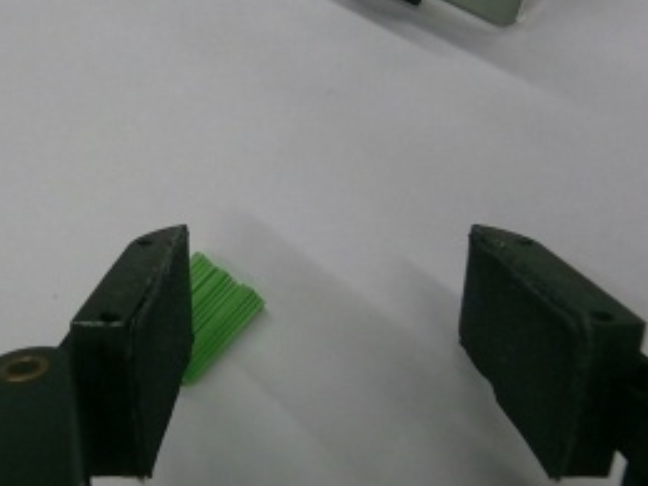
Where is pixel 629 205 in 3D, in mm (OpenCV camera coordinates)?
(69, -9, 128)

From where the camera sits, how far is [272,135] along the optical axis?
13.9 cm

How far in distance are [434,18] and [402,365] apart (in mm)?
100

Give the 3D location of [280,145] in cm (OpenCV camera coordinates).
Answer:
(-1.1, -2.5, 13.8)

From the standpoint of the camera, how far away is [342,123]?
140 mm

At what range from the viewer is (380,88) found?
0.145 m

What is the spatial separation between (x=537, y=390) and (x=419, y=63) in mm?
98

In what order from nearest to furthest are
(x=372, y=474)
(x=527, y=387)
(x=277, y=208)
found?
(x=527, y=387)
(x=372, y=474)
(x=277, y=208)

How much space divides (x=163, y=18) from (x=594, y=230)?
0.429 ft

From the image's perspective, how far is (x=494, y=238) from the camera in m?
0.092

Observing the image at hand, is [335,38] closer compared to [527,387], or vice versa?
[527,387]

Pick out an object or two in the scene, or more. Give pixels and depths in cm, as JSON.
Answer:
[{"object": "green chip", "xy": [220, 312], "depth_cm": 11.6}]

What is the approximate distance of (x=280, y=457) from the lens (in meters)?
0.105

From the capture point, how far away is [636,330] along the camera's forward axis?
6.8cm

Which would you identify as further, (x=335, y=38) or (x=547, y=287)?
(x=335, y=38)

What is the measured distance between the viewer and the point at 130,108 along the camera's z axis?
0.471 ft

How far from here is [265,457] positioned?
0.345 ft

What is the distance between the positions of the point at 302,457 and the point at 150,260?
5.2cm
